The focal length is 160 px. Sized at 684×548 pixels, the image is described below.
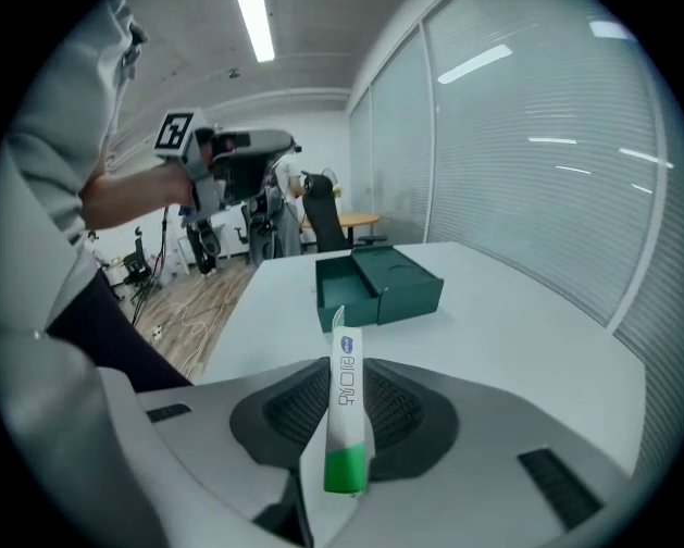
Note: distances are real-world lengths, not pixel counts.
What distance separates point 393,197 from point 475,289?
1477mm

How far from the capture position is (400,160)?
1.301 meters

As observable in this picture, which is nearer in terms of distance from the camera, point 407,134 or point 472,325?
point 472,325

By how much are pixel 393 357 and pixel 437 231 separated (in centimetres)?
107.1

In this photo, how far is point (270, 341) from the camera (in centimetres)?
30.7

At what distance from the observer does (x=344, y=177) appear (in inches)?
123.13

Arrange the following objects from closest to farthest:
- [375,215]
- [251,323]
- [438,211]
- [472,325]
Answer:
[472,325], [251,323], [438,211], [375,215]

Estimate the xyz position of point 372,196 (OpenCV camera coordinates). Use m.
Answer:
(0.423, -1.087, 2.147)

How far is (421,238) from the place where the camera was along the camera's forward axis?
124.2cm

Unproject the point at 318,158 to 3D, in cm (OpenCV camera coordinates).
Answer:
(-48.4, -233.0, 289.2)

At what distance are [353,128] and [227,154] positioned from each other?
10.944 ft

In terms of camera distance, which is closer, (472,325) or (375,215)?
(472,325)

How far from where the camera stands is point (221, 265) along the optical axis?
2.946 metres

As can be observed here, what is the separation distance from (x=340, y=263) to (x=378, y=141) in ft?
6.365

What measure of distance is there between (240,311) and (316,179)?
102.9 centimetres

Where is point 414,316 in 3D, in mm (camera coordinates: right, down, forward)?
(161, 95, 339)

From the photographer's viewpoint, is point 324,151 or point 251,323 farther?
point 324,151

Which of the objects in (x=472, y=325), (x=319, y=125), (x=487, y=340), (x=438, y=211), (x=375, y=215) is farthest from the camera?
(x=319, y=125)

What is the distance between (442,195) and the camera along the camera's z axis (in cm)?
92.8

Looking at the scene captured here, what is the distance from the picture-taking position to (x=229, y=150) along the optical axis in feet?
0.504

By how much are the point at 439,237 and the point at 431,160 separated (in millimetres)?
555

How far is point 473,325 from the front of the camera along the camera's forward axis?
11.44 inches

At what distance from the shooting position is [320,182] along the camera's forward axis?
110.8cm
